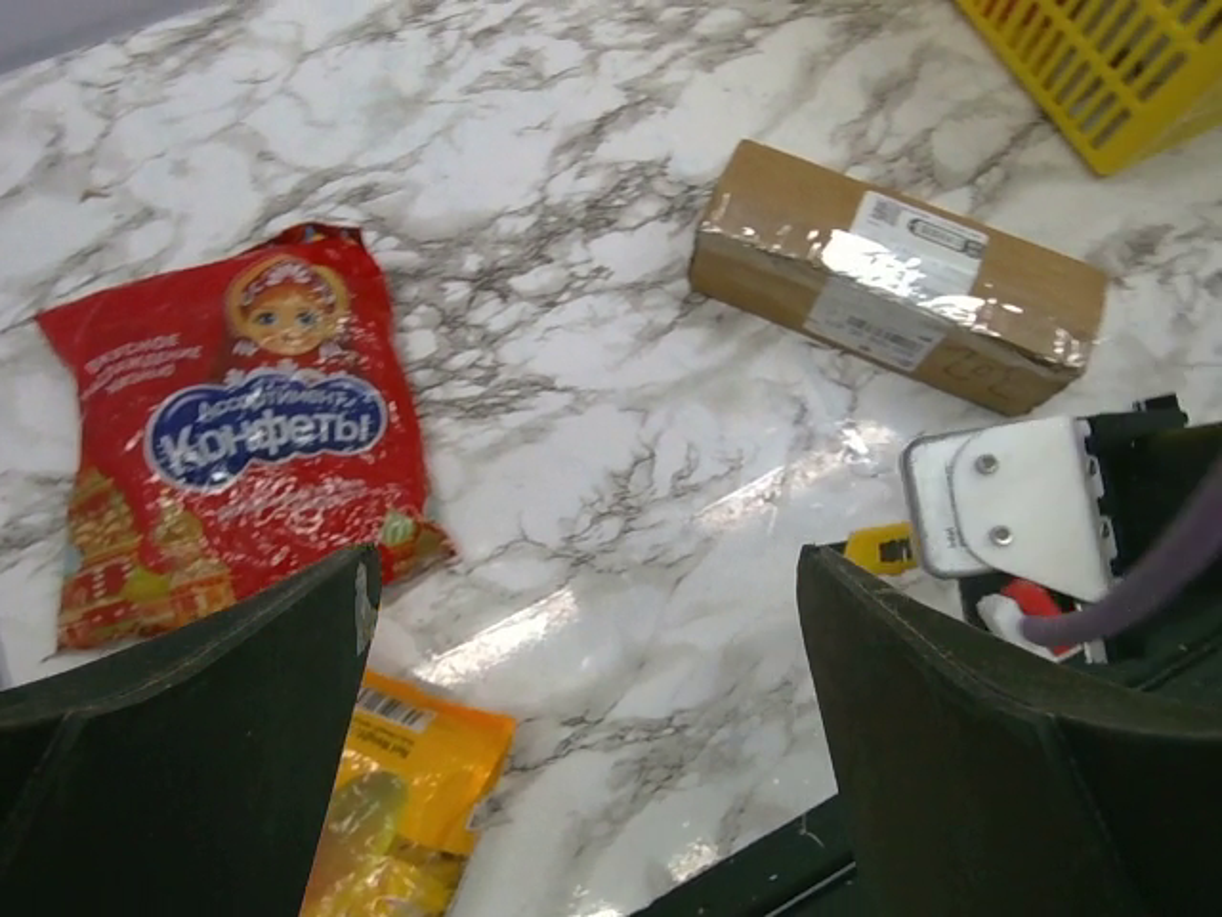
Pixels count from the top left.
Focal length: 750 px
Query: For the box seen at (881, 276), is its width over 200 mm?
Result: No
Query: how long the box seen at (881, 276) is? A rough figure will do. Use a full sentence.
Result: The estimate for the length of the box seen at (881, 276) is 230 mm.
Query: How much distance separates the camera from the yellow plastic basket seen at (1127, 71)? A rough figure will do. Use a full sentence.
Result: From where the picture was taken, the yellow plastic basket seen at (1127, 71) is about 476 mm away.
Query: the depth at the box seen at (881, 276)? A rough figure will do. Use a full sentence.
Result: The z-distance from the camera to the box seen at (881, 276) is 428 mm.
